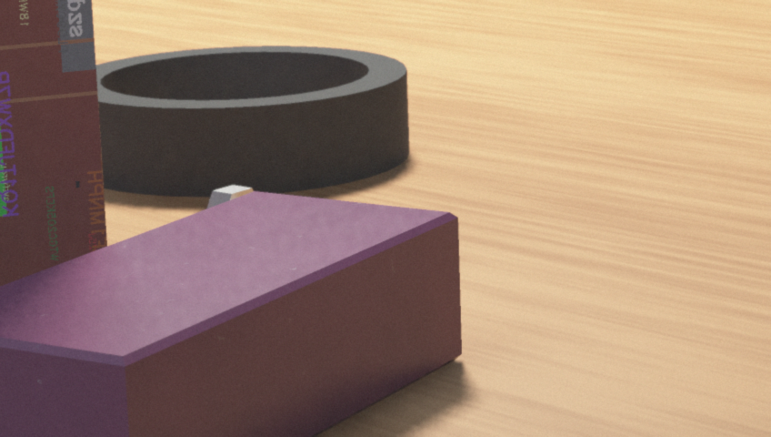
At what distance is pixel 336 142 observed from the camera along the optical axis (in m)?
0.640

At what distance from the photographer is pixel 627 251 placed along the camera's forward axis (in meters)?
0.564

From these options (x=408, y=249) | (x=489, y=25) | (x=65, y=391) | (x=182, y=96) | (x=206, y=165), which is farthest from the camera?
(x=489, y=25)

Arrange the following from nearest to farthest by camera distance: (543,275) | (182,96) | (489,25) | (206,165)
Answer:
(543,275)
(206,165)
(182,96)
(489,25)

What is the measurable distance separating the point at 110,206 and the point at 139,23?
1.023ft

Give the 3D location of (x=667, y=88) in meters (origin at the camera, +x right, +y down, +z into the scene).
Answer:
(0.090, -0.041, 0.761)

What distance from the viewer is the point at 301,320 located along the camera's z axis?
0.430 metres

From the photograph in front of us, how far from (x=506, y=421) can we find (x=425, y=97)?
32.4 centimetres

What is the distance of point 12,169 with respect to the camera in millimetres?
474

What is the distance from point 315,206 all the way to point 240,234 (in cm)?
2.6

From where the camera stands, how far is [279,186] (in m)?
0.635

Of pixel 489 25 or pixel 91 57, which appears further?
pixel 489 25

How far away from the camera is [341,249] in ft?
1.476

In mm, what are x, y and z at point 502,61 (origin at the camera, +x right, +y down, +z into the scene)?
(40, -54, 820)

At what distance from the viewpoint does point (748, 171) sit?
0.642 meters

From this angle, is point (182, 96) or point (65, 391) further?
point (182, 96)

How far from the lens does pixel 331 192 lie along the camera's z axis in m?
0.634

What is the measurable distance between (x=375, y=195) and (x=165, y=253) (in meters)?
0.183

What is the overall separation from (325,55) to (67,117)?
23.4cm

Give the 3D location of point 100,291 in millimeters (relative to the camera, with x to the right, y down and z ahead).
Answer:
(-51, 13, 426)

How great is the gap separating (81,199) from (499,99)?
11.47 inches

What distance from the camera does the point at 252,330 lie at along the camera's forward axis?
41.7cm
